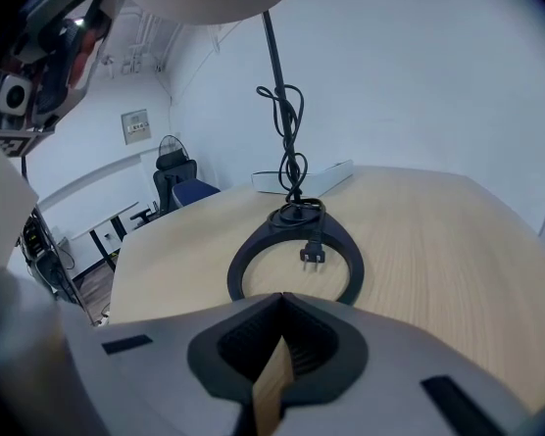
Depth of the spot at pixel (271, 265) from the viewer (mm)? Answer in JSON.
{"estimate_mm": 174}

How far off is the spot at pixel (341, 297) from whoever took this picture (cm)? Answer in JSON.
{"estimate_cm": 11.6}

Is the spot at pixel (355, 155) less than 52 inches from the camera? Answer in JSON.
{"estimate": true}

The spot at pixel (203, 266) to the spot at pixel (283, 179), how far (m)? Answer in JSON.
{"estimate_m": 0.297}

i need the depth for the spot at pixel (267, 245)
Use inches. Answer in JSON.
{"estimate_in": 8.2}

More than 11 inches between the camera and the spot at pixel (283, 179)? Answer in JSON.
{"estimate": true}

